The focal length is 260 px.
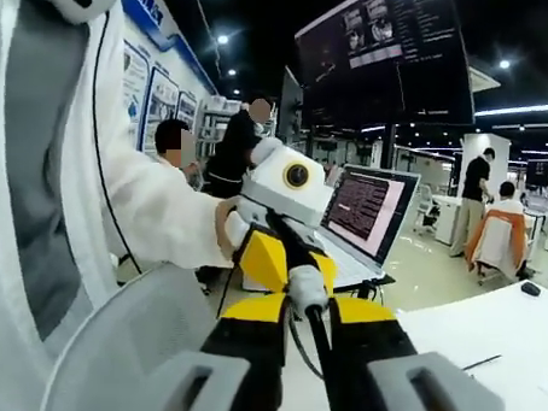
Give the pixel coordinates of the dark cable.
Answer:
(319, 340)

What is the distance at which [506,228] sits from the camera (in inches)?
66.84

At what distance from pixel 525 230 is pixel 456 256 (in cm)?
158.6

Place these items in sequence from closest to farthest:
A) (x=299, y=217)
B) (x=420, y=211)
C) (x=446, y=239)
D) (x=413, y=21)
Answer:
1. (x=299, y=217)
2. (x=413, y=21)
3. (x=446, y=239)
4. (x=420, y=211)

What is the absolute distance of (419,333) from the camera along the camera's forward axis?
0.50 metres

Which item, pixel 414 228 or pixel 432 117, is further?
pixel 414 228

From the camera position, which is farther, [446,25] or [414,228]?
[414,228]

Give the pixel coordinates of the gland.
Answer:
(305, 286)

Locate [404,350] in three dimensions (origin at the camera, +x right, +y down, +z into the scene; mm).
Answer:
(39, 47, 63)

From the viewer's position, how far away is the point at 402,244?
368.5 cm

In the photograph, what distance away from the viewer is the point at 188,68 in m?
2.89

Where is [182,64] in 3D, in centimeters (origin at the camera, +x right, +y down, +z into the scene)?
(-120.5, -169.8, 266.8)

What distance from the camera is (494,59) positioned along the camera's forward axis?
1736 mm

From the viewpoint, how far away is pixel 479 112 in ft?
11.22

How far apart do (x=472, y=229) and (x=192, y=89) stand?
446.4cm

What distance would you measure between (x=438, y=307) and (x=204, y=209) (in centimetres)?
71.5

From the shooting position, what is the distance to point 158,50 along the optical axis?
1.98 meters

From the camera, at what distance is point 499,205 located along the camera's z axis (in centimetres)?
187.7

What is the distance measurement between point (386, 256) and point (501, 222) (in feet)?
7.65
